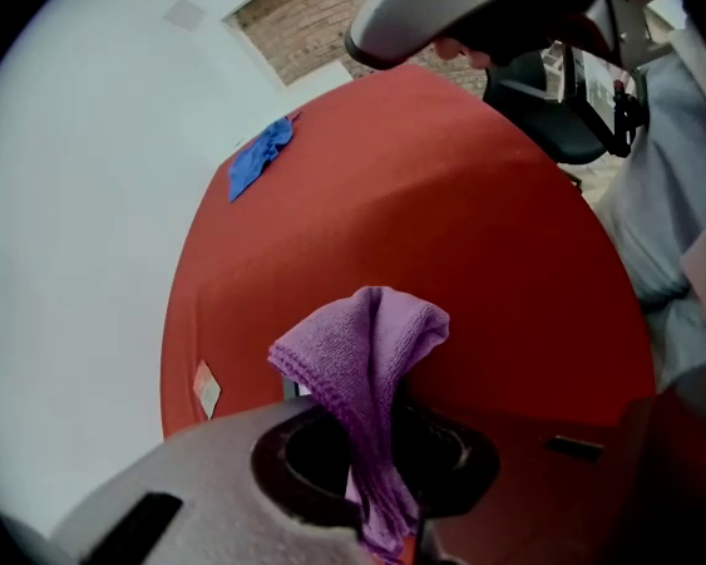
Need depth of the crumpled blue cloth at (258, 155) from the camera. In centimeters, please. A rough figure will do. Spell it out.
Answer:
forty-one centimetres
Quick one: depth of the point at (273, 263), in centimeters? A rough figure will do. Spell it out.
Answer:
twenty-five centimetres
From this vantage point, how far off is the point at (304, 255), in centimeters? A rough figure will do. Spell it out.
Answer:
twenty-three centimetres
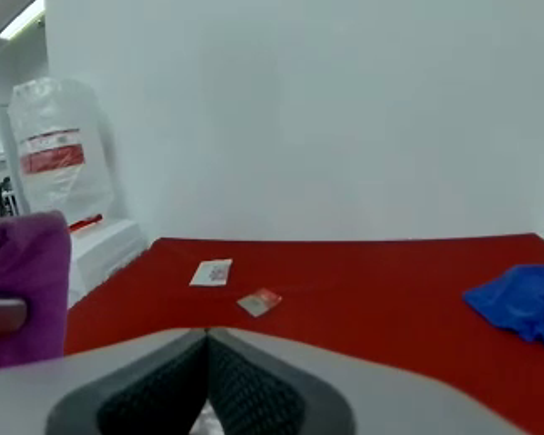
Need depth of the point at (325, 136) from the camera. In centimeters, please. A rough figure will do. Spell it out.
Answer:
sixty-five centimetres
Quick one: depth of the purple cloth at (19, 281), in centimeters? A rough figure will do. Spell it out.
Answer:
eleven centimetres
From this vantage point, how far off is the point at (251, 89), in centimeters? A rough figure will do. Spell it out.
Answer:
sixty-four centimetres
